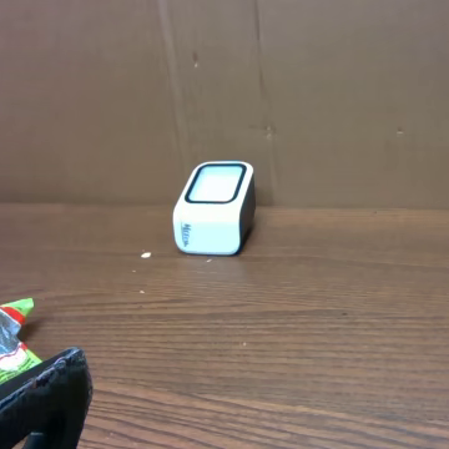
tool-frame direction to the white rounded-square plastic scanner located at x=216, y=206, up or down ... down
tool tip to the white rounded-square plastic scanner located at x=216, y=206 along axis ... 40.9cm
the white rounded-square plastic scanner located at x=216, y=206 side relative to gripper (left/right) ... left
